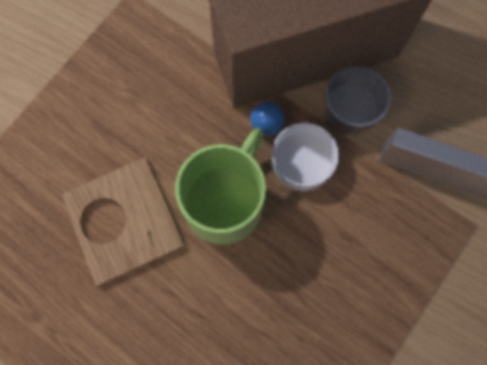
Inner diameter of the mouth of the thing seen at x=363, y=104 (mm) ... 62
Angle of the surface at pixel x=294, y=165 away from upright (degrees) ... 90
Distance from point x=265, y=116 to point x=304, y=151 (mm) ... 61
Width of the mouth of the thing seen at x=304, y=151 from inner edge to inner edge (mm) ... 65
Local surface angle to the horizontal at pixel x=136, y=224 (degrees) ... 0
